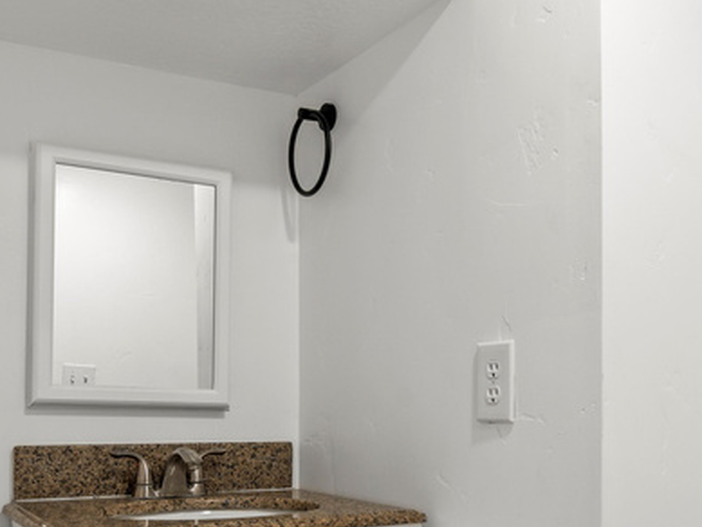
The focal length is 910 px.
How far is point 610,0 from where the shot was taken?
55.7 inches

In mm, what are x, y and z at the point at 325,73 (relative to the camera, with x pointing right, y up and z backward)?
(-59, 424, -2161)

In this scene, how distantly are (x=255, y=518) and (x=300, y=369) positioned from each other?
2.45ft

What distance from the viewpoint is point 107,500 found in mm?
1874

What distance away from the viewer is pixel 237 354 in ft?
7.02

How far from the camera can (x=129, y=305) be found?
202 cm

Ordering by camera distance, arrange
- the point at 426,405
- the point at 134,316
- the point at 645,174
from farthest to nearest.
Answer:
1. the point at 134,316
2. the point at 426,405
3. the point at 645,174

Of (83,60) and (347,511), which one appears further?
(83,60)

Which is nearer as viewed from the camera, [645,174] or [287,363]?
[645,174]

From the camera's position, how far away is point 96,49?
2.04 metres

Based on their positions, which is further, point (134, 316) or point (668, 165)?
point (134, 316)

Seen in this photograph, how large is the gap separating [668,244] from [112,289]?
118 cm

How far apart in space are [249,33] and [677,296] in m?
1.03

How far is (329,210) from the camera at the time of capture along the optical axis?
2126mm

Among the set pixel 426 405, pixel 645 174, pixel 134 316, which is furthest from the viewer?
pixel 134 316

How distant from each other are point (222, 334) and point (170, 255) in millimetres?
215

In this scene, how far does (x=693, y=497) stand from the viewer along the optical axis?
138 cm

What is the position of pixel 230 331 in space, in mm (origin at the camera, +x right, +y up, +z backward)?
(-284, -164, -2123)

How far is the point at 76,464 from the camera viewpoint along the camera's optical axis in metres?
1.91

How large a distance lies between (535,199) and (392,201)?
1.43 ft

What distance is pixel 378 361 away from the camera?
187 centimetres

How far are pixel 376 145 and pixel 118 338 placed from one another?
700mm

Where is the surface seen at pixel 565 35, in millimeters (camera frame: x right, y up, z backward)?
(329, 341, -1462)
